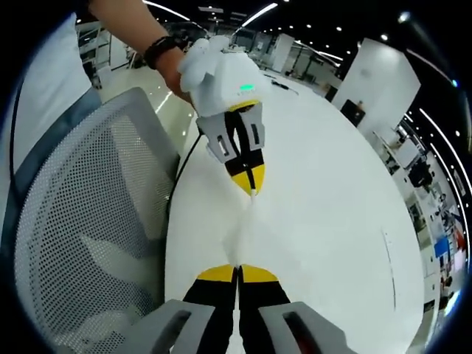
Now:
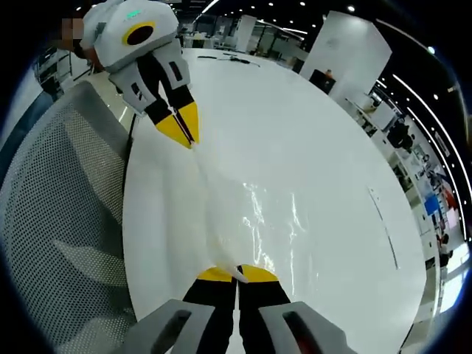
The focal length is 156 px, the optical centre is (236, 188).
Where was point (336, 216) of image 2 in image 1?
[350, 257]
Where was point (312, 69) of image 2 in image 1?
[344, 99]
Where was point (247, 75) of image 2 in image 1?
[286, 103]
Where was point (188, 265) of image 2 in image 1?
hidden
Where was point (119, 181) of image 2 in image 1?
[166, 198]
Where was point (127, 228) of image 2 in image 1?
[172, 247]
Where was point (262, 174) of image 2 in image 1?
[297, 214]
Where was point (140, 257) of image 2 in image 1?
[183, 275]
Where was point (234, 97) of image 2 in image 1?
[276, 129]
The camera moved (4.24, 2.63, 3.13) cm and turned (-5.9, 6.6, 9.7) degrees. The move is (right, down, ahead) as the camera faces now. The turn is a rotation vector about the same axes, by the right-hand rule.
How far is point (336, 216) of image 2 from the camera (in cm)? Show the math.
In image 1: (350, 257)
Lens distortion: too large to triangulate
Estimated depth ≈ 25.5 cm
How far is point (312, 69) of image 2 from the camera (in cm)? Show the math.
In image 1: (344, 99)
Lens distortion: too large to triangulate
Estimated depth ≈ 163.9 cm
